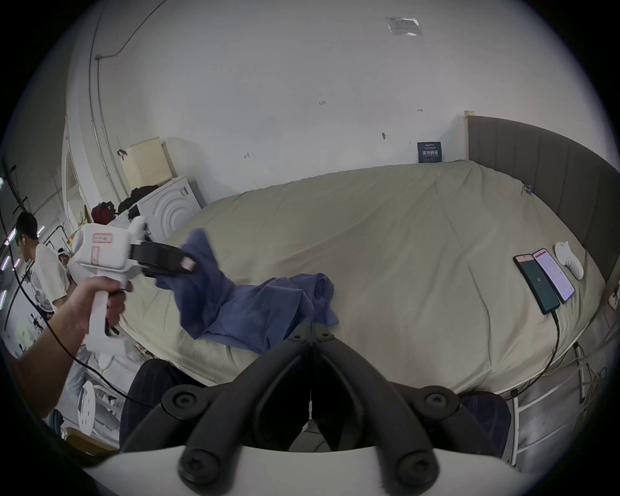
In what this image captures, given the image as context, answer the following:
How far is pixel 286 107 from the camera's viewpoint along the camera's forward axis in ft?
3.21

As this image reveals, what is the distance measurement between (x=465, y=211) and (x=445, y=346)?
434mm

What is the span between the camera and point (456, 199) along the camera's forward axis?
0.48m

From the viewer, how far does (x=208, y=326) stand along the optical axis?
0.981 ft

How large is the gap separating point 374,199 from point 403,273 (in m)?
0.36

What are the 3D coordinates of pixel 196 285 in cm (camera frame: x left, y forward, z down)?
(19.6, 27.4, 6.4)

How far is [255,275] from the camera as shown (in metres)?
0.45

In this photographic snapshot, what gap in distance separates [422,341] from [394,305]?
0.08 meters

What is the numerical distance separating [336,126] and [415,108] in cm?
53.4

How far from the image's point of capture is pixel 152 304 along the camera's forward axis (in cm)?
47.2

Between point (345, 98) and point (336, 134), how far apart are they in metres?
0.25

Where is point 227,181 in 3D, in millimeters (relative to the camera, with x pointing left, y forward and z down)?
(706, 1410, -570)

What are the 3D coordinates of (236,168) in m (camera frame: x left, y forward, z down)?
(0.591, 1.316, -0.644)

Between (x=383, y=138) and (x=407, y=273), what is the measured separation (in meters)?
1.04

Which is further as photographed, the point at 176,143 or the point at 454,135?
the point at 176,143

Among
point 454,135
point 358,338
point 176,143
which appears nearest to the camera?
point 358,338

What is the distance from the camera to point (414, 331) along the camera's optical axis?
0.24 m

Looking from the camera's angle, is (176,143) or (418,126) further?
(176,143)

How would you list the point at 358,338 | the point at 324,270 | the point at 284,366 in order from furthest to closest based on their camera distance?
the point at 324,270 > the point at 358,338 > the point at 284,366

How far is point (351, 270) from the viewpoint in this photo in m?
0.38

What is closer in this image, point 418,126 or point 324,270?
point 324,270

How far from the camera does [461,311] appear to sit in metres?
0.23

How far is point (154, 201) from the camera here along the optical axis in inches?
39.44
